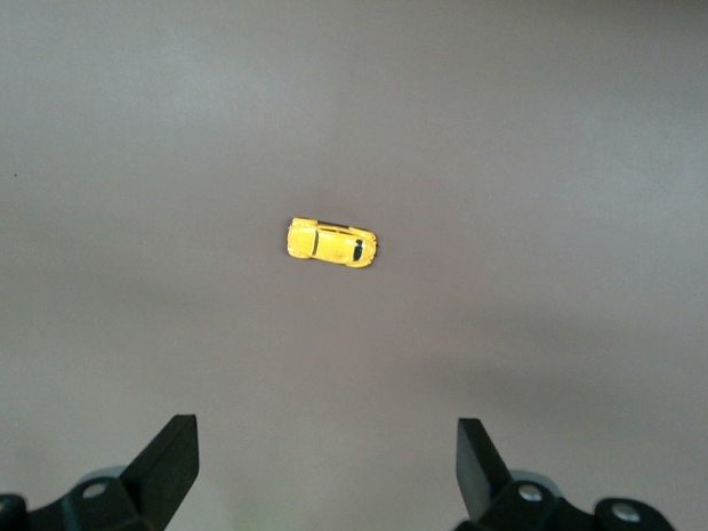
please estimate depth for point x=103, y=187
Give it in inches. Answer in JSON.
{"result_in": 21.8}
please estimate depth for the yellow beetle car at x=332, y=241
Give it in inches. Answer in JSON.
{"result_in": 19.9}
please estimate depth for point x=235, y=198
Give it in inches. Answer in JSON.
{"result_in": 21.4}
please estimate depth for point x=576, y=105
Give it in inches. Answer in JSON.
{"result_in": 19.5}
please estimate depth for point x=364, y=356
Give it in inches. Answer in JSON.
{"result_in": 22.4}
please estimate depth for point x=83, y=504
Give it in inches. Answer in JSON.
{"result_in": 4.0}
